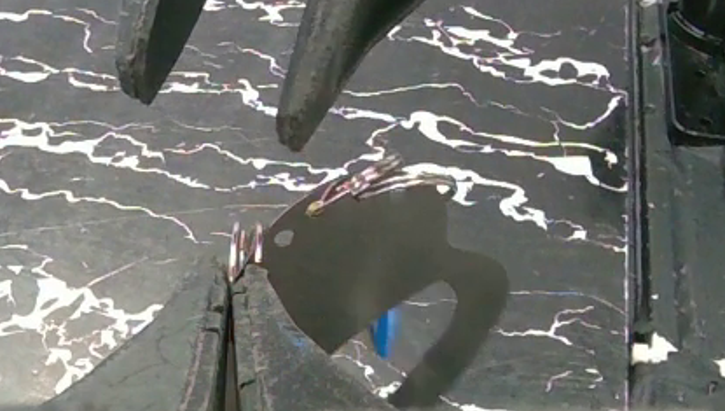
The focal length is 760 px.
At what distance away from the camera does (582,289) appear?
34.1cm

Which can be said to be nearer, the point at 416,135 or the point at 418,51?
the point at 416,135

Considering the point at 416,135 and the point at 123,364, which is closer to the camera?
the point at 123,364

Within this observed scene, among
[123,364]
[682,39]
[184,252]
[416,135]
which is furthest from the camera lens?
[682,39]

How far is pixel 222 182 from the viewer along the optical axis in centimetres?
37.8

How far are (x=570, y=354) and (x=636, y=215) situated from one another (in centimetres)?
8.8

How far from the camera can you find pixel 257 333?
0.102m

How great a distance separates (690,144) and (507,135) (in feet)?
0.294

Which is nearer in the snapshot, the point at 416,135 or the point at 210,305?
the point at 210,305

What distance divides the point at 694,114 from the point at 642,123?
0.080ft

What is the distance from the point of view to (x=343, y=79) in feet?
0.427

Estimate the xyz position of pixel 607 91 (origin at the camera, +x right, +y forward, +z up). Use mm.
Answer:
(130, 435, 62)

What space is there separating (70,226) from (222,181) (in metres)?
0.079

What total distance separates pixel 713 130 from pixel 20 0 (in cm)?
43.2

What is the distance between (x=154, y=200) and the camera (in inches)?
14.46

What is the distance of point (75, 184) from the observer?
1.224 ft

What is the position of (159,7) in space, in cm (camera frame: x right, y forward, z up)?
(-3.6, 12.8, 3.5)

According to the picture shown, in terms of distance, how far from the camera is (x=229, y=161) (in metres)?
0.388

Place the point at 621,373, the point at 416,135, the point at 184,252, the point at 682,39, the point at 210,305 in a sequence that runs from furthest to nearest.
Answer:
the point at 682,39 > the point at 416,135 > the point at 184,252 > the point at 621,373 > the point at 210,305

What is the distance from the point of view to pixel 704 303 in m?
0.343

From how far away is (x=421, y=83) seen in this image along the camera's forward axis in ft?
1.431

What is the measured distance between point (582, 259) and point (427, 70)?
5.88 inches

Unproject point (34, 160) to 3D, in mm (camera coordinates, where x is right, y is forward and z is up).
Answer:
(-176, 385, 24)
